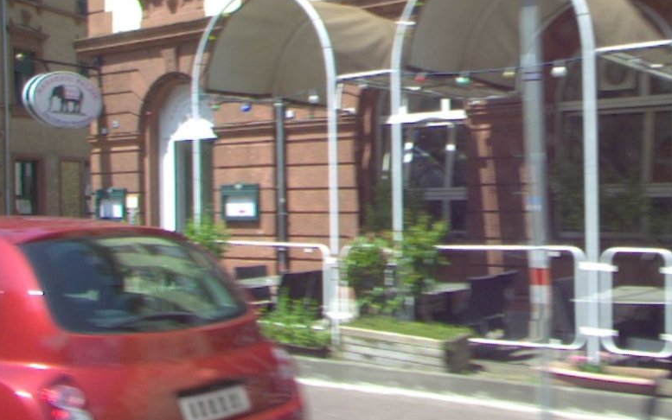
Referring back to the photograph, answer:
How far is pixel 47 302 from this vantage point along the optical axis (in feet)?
12.2

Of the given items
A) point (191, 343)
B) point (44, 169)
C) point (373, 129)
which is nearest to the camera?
point (191, 343)

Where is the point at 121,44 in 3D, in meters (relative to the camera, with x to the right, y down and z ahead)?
(-3.27, -2.49, 14.08)

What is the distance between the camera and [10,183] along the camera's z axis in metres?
29.0

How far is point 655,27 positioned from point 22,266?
6.86 m

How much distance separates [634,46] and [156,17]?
9070mm

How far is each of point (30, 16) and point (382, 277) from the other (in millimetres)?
25455

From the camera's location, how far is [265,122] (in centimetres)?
1210

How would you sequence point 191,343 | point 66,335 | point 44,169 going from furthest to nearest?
point 44,169
point 191,343
point 66,335

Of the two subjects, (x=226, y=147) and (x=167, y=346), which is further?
(x=226, y=147)

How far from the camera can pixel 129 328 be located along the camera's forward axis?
380 cm

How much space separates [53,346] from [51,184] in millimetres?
28303

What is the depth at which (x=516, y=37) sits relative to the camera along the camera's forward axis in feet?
29.2

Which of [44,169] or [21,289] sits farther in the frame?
[44,169]

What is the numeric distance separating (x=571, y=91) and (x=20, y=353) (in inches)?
307

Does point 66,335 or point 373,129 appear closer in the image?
point 66,335

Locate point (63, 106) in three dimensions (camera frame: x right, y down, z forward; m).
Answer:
(-4.07, -1.52, 13.91)

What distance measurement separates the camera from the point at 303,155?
11.9m

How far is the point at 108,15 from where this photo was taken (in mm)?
14434

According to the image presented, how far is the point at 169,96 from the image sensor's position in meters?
14.0

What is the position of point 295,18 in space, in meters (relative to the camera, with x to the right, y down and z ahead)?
(-0.42, -2.07, 9.78)

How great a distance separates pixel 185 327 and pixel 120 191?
414 inches

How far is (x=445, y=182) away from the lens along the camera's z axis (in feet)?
35.3
